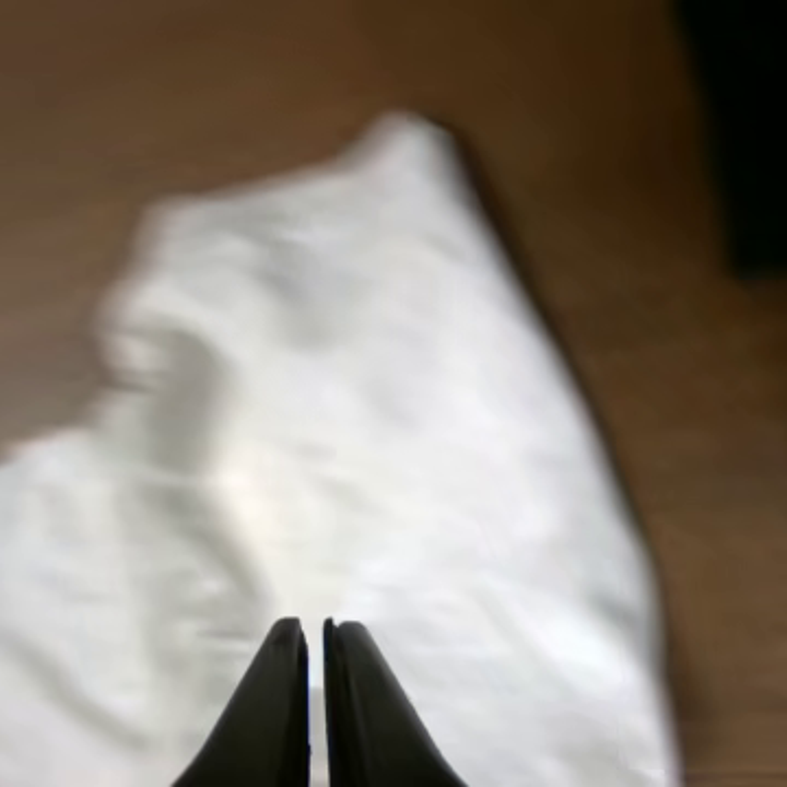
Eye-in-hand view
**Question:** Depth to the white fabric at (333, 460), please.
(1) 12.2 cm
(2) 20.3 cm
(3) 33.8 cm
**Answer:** (2)

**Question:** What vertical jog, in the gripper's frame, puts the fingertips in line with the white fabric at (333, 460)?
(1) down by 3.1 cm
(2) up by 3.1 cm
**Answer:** (1)

